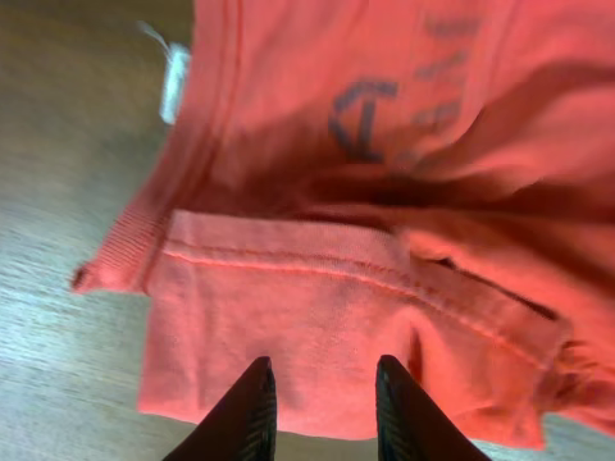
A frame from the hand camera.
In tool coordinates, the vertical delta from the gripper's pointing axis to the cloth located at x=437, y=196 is 0.4 cm up.
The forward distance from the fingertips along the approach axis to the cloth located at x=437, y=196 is 10.4 cm.
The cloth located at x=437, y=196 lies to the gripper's right.
